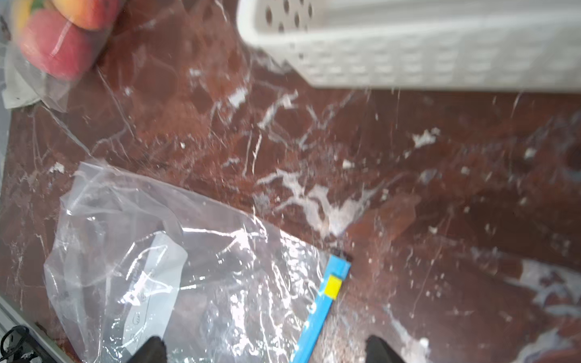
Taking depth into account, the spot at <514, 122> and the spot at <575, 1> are 6.3 centimetres apart.
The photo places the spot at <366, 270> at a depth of 19.3 centimetres.
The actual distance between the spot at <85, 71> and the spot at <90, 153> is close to 10.3 centimetres.
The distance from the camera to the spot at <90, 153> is 35.0 centimetres.
